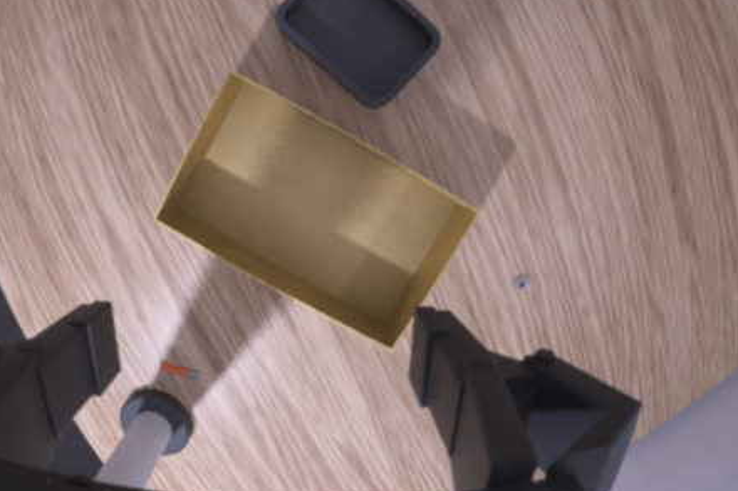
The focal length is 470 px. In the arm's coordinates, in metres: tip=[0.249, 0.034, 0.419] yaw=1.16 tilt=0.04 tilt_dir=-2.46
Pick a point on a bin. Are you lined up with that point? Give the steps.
Bin: at (314, 211)
Where the gripper would land: (309, 198)
Error right in the image ~ 0.005 m
Error up in the image ~ -0.013 m
Image right, in the arm's axes = (cos(yaw), sin(yaw)) = (cos(1.16), sin(1.16)) = (0.399, 0.917)
Image up, in the arm's axes = (-sin(yaw), cos(yaw)) = (-0.917, 0.399)
Move = error right * image right + error up * image up = 0.005 * (0.399, 0.917) + (-0.013) * (-0.917, 0.399) = (0.014, -0.001) m
New position = tip + move = (0.249, 0.034) + (0.014, -0.001) = (0.263, 0.033) m
Length of the move = sqrt(0.014**2 + (-0.001)**2) = 0.014 m
Lined up (within 0.02 m)? 0.014 < 0.02, so yes
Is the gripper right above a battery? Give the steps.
Battery: at (178, 371)
Where the gripper would land: (309, 198)
Error right in the image ~ -0.147 m
Error up in the image ~ -0.195 m
Image right, in the arm's axes = (cos(yaw), sin(yaw)) = (cos(1.16), sin(1.16)) = (0.399, 0.917)
Image up, in the arm's axes = (-sin(yaw), cos(yaw)) = (-0.917, 0.399)
Move = error right * image right + error up * image up = -0.147 * (0.399, 0.917) + (-0.195) * (-0.917, 0.399) = (0.120, -0.213) m
New position = tip + move = (0.249, 0.034) + (0.120, -0.213) = (0.369, -0.179) m
Length of the move = sqrt(0.120**2 + (-0.213)**2) = 0.244 m
Lined up (within 0.02 m)? 0.244 >= 0.02, so no
